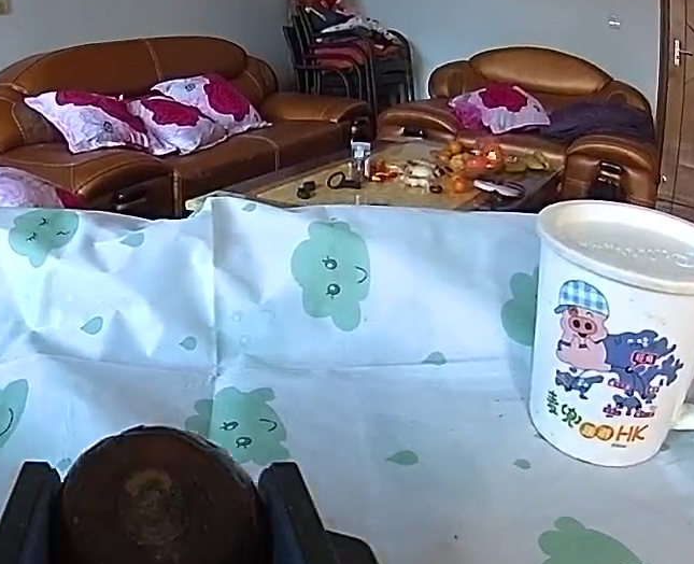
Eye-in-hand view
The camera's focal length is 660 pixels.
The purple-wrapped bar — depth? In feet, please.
purple-wrapped bar not visible
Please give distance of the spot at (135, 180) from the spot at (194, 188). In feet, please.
approximately 0.9 ft
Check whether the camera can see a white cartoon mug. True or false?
true
